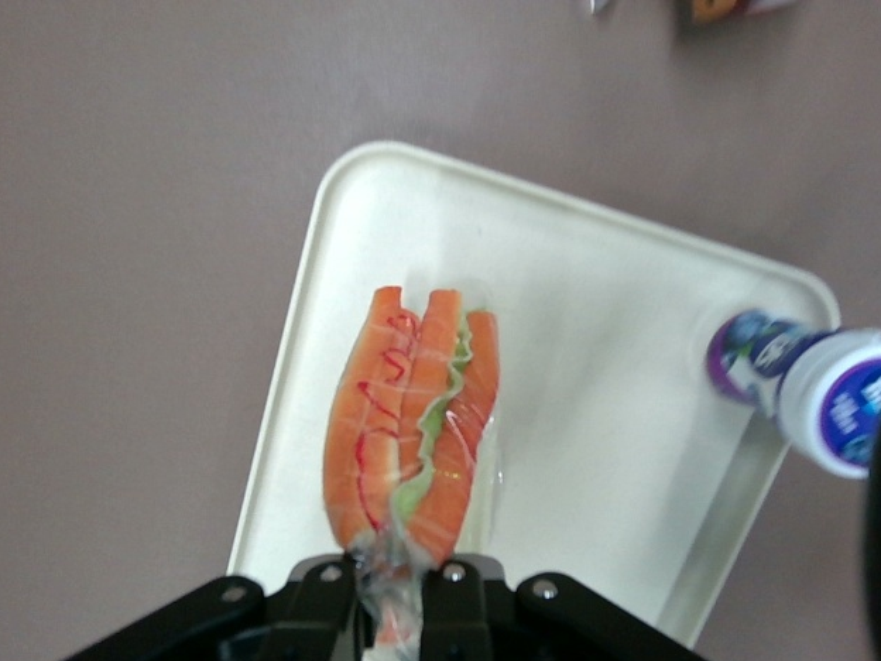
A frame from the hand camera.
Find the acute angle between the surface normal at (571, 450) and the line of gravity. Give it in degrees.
1°
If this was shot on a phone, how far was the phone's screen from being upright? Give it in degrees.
78°
